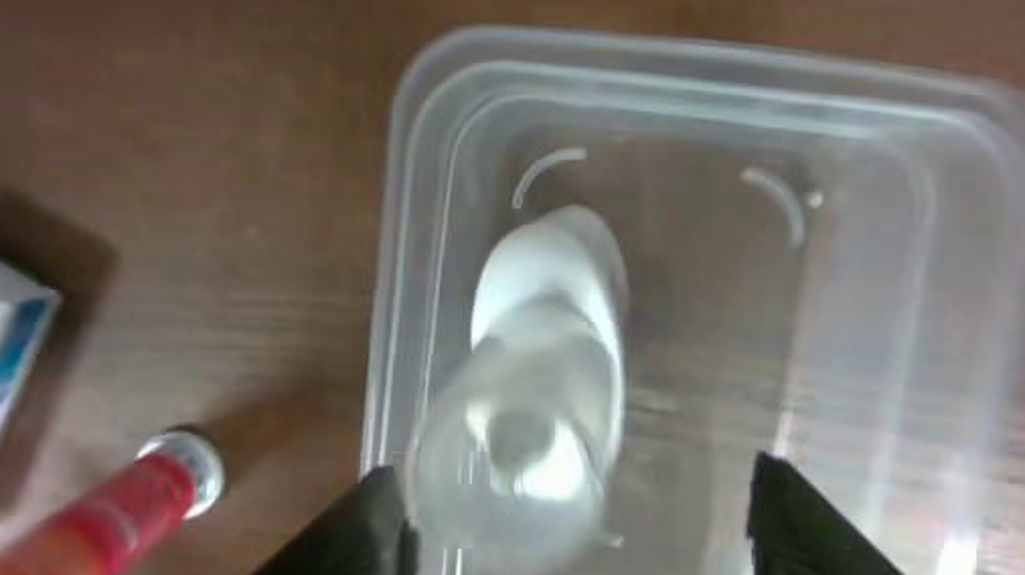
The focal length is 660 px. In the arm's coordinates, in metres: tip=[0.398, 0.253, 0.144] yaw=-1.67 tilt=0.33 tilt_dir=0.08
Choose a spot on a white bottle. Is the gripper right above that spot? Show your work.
White bottle: pixel (489, 468)
Going straight down, the gripper lands at: (548, 497)
Error right in the picture ≈ -0.008 m
Error up in the picture ≈ 0.004 m
Picture right, in the arm's axes = (cos(yaw), sin(yaw)) = (cos(-1.67), sin(-1.67)) = (-0.099, -0.995)
Picture up, in the arm's axes = (-sin(yaw), cos(yaw)) = (0.995, -0.099)
Move = error right * picture right + error up * picture up = -0.008 * (-0.099, -0.995) + 0.004 * (0.995, -0.099) = (0.005, 0.008) m
New position = tip + move = (0.398, 0.253) + (0.005, 0.008) = (0.403, 0.261) m
Distance to move = sqrt(0.005^2 + 0.008^2) = 0.009 m
Lined up (within 0.02 m)? 0.009 < 0.02, so yes
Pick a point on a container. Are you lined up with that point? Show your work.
Container: pixel (823, 191)
Going straight down, the gripper lands at: (548, 497)
Error right in the picture ≈ 0.087 m
Error up in the picture ≈ 0.047 m
Picture right, in the arm's axes = (cos(yaw), sin(yaw)) = (cos(-1.67), sin(-1.67)) = (-0.099, -0.995)
Picture up, in the arm's axes = (-sin(yaw), cos(yaw)) = (0.995, -0.099)
Move = error right * picture right + error up * picture up = 0.087 * (-0.099, -0.995) + 0.047 * (0.995, -0.099) = (0.038, -0.091) m
New position = tip + move = (0.398, 0.253) + (0.038, -0.091) = (0.436, 0.162) m
Distance to move = sqrt(0.038^2 + (-0.091)^2) = 0.099 m
Lined up (within 0.02 m)? 0.099 >= 0.02, so no
